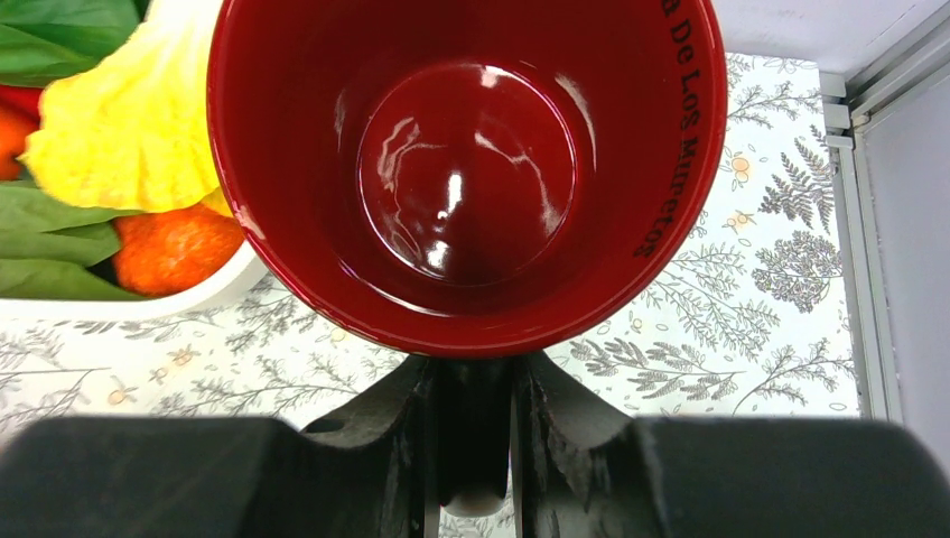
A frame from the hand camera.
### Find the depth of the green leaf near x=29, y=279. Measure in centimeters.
Approx. 23.3 cm

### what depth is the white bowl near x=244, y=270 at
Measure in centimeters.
Approx. 23.8 cm

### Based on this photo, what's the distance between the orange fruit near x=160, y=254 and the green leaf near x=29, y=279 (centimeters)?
Approx. 5.8 cm

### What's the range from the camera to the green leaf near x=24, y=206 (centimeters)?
Approx. 24.8 cm

